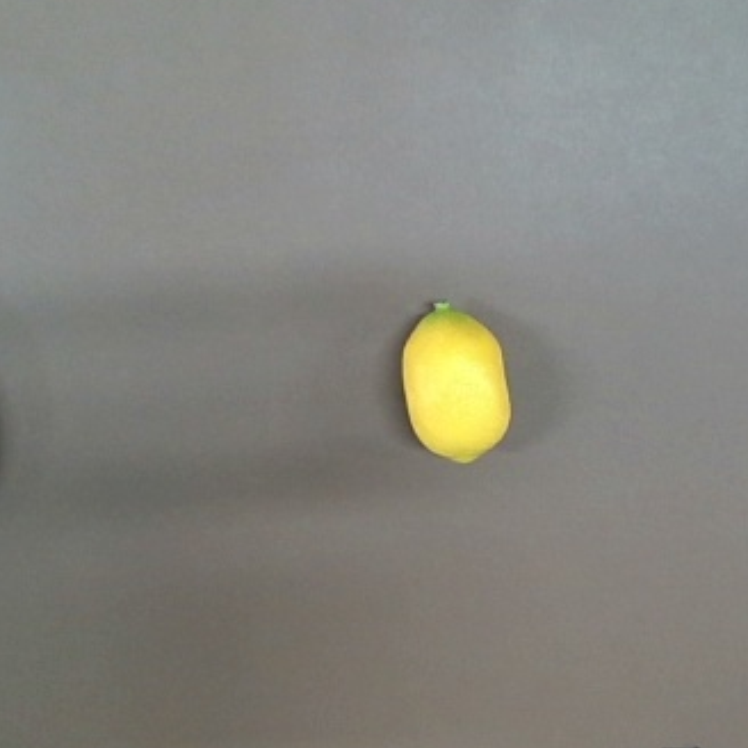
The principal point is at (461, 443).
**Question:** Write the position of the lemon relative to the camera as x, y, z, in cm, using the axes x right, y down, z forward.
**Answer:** [-0.1, -2.1, 48.5]

